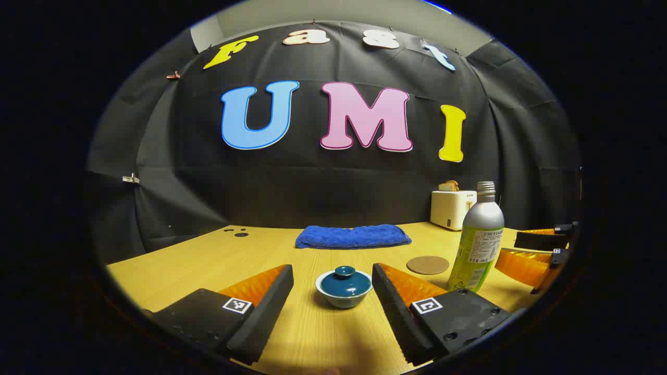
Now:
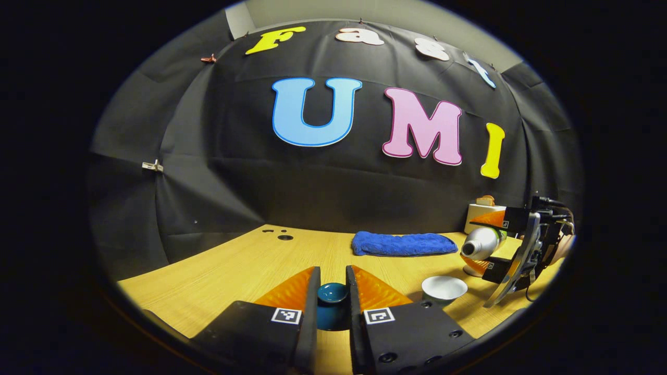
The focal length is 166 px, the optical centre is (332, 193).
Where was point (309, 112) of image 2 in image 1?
[251, 117]
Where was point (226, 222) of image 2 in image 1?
[195, 225]
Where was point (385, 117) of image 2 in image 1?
[323, 112]
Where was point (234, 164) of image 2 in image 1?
[196, 172]
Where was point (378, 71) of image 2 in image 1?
[318, 69]
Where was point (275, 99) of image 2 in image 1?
[223, 109]
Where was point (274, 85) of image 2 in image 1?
[222, 96]
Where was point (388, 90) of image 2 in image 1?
[325, 86]
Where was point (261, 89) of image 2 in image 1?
[213, 101]
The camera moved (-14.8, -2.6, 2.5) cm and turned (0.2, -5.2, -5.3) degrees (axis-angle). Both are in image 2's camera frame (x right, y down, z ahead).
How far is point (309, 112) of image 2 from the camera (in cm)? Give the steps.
Match in image 1: (251, 117)
Lens distortion: too large to triangulate
Estimated depth ≈ 52.7 cm
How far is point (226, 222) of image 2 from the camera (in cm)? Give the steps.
Match in image 1: (195, 225)
Lens distortion: too large to triangulate
Estimated depth ≈ 60.7 cm
